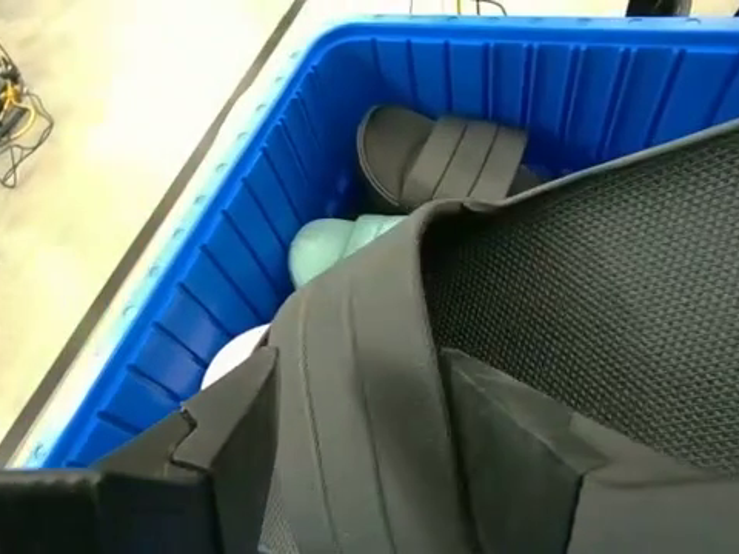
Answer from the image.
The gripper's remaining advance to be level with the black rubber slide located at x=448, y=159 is 13 in.
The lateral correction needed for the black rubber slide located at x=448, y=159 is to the right.
